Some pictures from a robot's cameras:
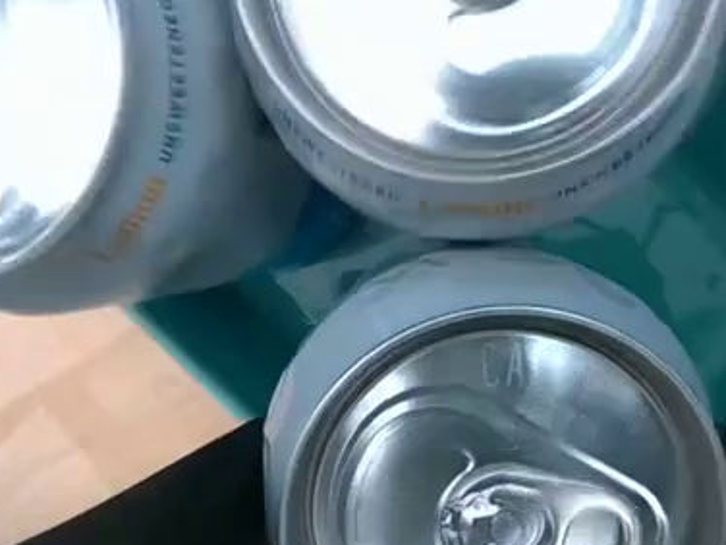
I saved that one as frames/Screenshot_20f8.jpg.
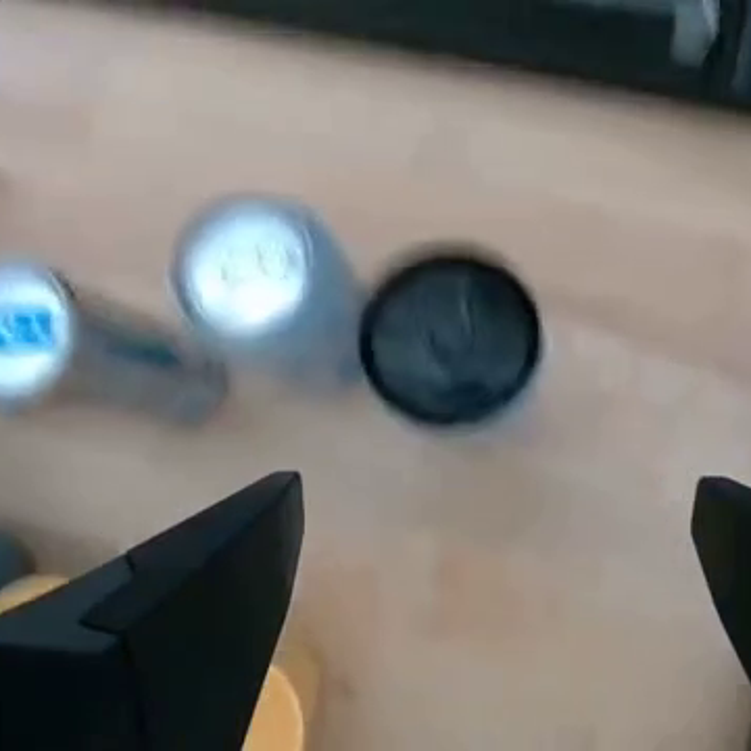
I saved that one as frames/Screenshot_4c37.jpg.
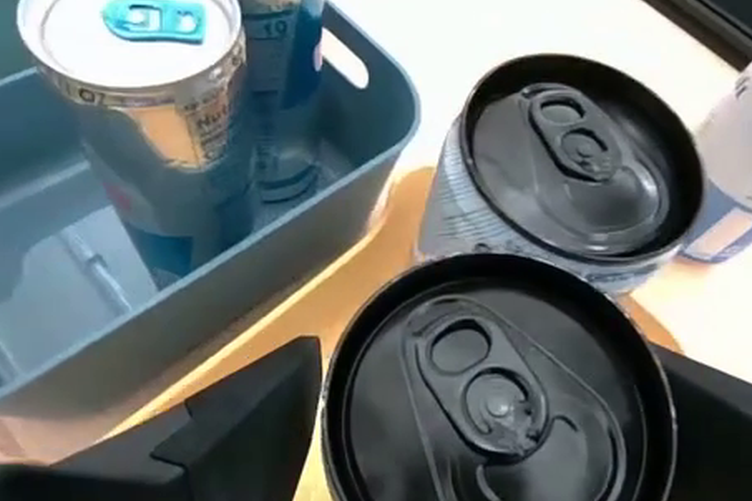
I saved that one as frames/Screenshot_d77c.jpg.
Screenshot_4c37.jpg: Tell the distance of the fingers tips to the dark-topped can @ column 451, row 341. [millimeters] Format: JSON {"result_mm": 86}
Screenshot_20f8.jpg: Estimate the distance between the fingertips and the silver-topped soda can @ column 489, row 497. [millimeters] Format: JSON {"result_mm": 35}
